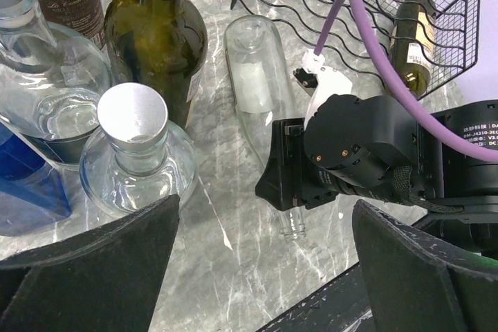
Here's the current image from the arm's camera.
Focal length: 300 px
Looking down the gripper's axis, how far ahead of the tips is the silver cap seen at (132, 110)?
3.5 centimetres ahead.
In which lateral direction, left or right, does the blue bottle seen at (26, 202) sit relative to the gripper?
Left, judging by the image.
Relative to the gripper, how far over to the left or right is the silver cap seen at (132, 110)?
Approximately 6.7 centimetres left.
